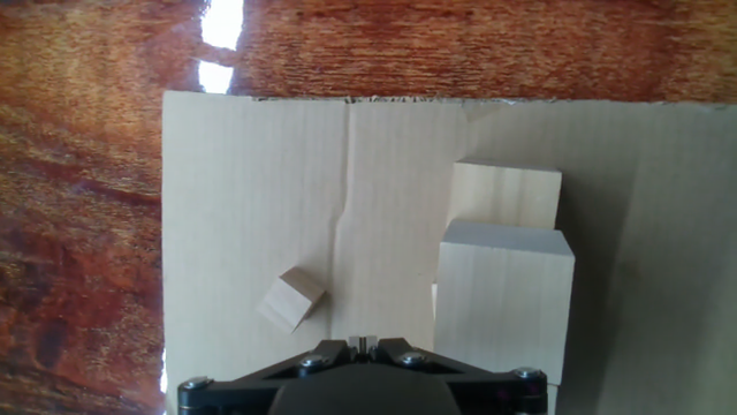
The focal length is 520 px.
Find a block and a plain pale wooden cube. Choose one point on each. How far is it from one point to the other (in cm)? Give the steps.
Block: pixel (504, 265), depth ~ 23.7 cm
Plain pale wooden cube: pixel (295, 293), depth ~ 36.0 cm
Offset in the image plane ~ 11.9 cm
Depth offset = 36.0 - 23.7 = 12.3 cm
Total distance = sqrt(offset in the image plane**2 + depth offset**2) = sqrt(11.9**2 + 12.3**2) = 17.1 cm
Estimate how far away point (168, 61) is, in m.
0.401
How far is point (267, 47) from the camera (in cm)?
38.1
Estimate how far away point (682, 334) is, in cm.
33.4
